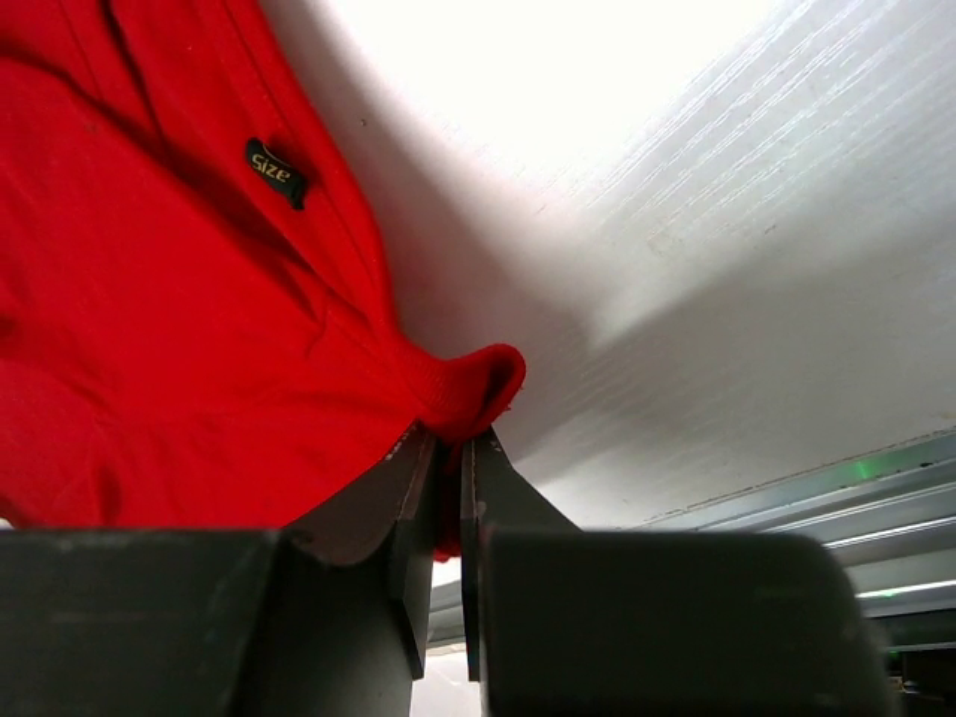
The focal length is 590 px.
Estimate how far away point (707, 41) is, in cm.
10.0
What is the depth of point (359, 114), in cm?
13.6
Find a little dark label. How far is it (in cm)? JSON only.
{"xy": [277, 169], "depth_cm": 13.4}
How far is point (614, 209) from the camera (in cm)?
12.4
